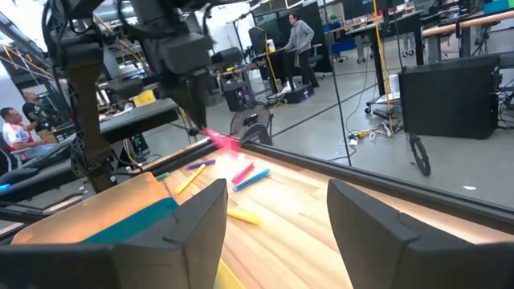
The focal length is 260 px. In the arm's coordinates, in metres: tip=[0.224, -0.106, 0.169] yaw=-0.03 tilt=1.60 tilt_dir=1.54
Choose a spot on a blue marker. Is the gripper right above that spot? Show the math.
Blue marker: pixel (263, 173)
Spot straight below the gripper: below the image
Offset right in the image: about -0.044 m
Offset up in the image: about 0.403 m
Image right, in the arm's axes = (cos(yaw), sin(yaw)) = (cos(-0.03), sin(-0.03)) = (1.000, -0.030)
Image up, in the arm's axes = (-sin(yaw), cos(yaw)) = (0.030, 1.000)
Move = offset right * image right + offset up * image up = -0.044 * (1.000, -0.030) + 0.403 * (0.030, 1.000) = (-0.032, 0.404) m
Target = tip + move = (0.224, -0.106) + (-0.032, 0.404) = (0.192, 0.298) m
Length of the move = sqrt((-0.032)^2 + 0.404^2) = 0.405 m
Lined up (within 0.02 m)? 0.405 >= 0.02, so no
